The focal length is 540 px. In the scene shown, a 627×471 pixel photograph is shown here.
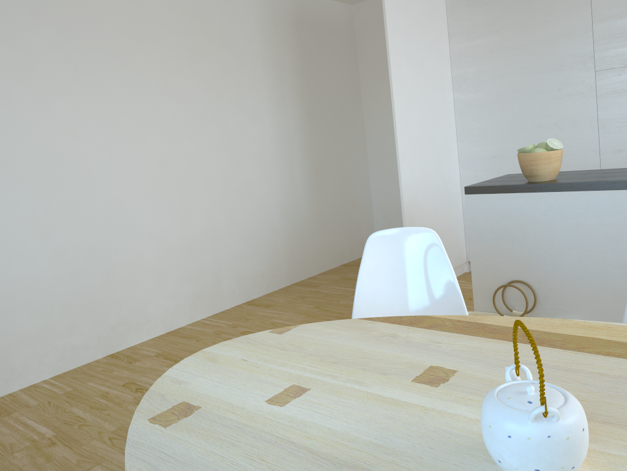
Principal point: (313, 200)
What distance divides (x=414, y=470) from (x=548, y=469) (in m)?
0.19

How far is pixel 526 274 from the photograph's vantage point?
102 inches

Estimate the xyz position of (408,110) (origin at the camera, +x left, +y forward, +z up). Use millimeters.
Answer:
(-710, 4043, 674)

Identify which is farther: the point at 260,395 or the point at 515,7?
the point at 515,7

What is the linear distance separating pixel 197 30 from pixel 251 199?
1.43 metres

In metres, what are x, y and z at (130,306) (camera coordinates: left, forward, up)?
(1.28, 3.77, -0.73)

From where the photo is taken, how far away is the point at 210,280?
14.1 ft

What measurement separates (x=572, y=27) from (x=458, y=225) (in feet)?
5.74

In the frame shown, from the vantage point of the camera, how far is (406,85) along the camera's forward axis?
4.03 meters

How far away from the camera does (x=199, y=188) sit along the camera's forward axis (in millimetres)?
4247

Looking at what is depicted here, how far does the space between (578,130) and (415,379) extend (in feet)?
11.5

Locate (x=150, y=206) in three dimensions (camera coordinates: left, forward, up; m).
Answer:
(1.17, 3.91, -0.04)

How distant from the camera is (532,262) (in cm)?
258

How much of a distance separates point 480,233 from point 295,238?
2.56m

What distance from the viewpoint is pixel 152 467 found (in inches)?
35.8

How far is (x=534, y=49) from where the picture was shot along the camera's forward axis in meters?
4.13

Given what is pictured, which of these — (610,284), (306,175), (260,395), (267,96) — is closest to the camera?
(260,395)

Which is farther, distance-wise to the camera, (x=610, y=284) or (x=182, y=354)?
(x=182, y=354)

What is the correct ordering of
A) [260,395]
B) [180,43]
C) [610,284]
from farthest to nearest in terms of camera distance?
[180,43] → [610,284] → [260,395]

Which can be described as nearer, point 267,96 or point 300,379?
point 300,379

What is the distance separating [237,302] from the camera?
452cm

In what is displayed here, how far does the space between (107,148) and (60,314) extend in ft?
3.65

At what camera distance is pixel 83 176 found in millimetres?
3536
